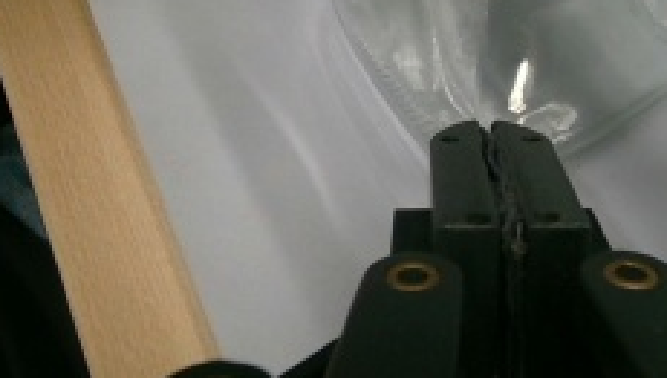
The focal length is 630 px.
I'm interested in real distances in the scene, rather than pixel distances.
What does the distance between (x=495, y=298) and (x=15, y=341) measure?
17.8cm

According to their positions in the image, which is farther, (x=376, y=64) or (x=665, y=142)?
(x=376, y=64)

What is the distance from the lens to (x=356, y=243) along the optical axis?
5.57 inches

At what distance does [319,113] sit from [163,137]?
0.128 ft

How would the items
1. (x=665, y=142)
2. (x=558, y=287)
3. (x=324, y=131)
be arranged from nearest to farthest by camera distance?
1. (x=558, y=287)
2. (x=665, y=142)
3. (x=324, y=131)

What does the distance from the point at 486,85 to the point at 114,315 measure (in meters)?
0.098

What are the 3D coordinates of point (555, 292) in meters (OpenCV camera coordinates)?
(0.026, 0.012, 0.070)

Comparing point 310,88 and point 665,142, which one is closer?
point 665,142

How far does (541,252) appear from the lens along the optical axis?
0.229 feet

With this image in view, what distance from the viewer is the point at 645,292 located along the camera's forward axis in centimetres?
6.1

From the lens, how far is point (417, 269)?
69 millimetres

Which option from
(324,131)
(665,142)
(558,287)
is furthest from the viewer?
(324,131)

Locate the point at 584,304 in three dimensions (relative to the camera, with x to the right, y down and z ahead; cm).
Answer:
(2.6, 1.2, 6.3)

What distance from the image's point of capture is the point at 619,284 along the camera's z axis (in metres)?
0.063

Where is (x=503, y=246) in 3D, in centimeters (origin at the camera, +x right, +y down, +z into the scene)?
(2.0, 0.7, 7.4)

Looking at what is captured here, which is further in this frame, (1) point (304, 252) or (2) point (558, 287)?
(1) point (304, 252)

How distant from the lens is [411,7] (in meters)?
0.152

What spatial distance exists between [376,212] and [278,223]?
0.023 metres

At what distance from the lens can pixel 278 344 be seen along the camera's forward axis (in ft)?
0.454

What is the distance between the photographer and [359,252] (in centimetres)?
14.1

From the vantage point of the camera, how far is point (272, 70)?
16.1cm

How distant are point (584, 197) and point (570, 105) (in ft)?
0.071
